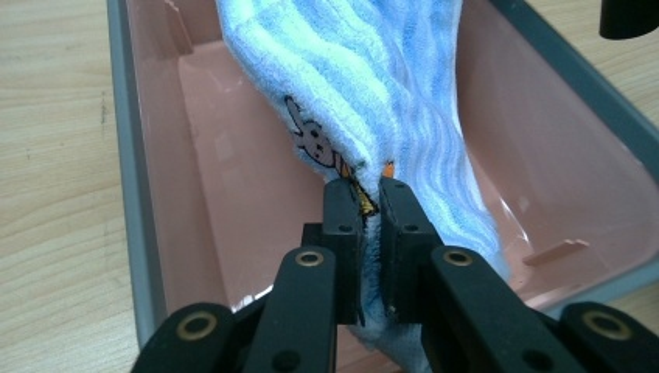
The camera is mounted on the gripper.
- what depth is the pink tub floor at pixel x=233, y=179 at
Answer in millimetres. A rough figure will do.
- 207 mm.
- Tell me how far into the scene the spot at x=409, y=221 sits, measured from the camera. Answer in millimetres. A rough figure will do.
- 81 mm.
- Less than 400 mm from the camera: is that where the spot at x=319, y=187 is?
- Yes.
